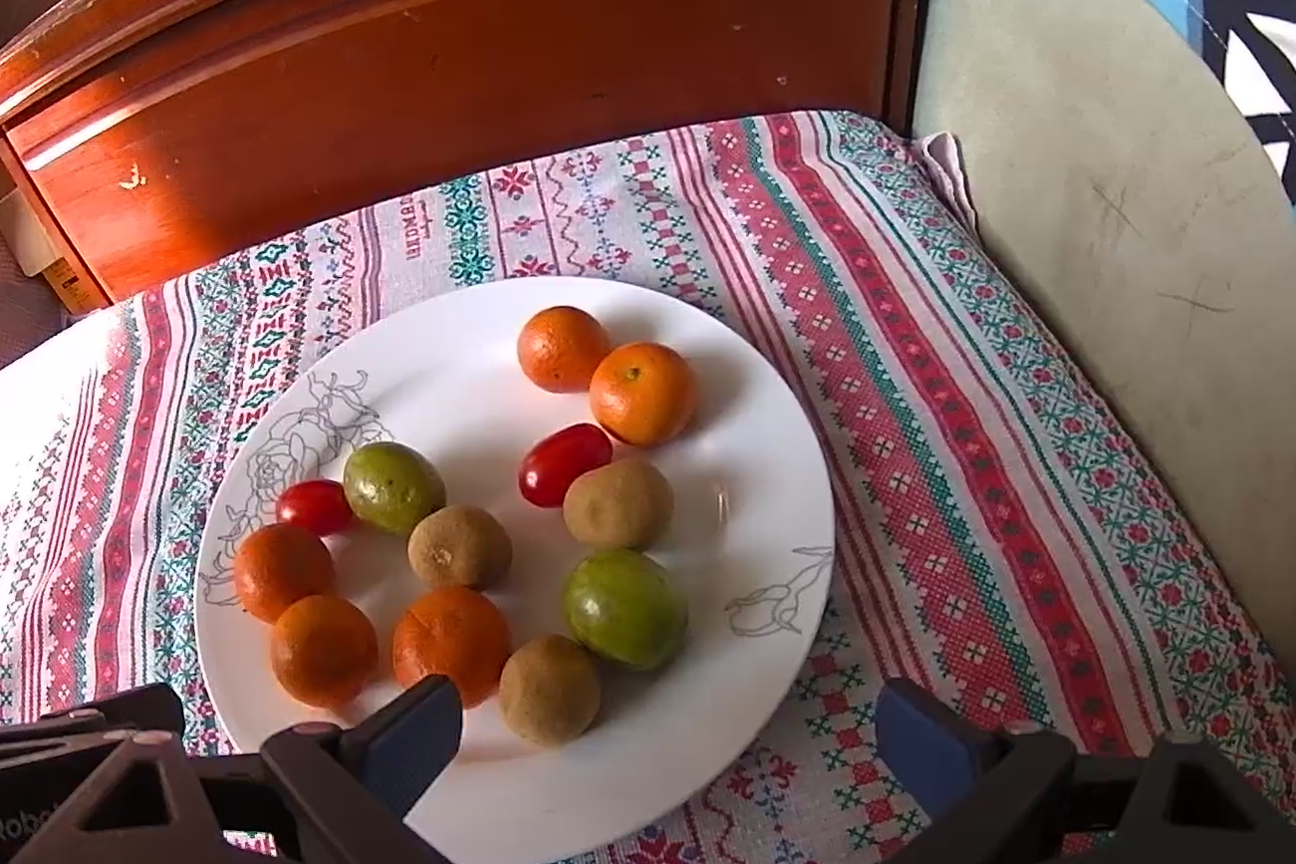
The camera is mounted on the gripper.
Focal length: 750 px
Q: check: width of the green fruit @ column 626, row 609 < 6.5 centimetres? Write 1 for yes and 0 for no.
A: 1
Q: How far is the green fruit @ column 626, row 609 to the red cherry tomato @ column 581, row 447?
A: 5.9 centimetres or so.
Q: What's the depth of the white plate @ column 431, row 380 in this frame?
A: 25.6 centimetres, roughly.
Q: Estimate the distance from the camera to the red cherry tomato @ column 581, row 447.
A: Around 21.7 centimetres.
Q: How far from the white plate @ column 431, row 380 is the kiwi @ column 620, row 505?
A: Looks like 10.4 centimetres.
